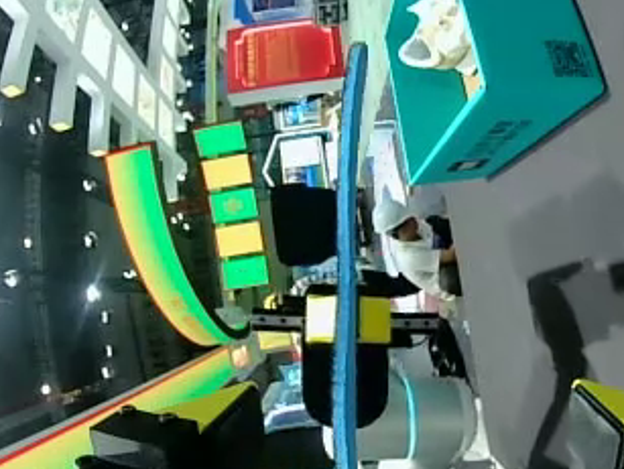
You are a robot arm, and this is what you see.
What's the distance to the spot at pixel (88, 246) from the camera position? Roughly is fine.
671 cm

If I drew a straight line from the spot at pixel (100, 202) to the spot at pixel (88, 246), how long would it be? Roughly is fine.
80 cm

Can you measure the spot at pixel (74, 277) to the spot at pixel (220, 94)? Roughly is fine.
444 cm

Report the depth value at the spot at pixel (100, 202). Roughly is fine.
698 cm

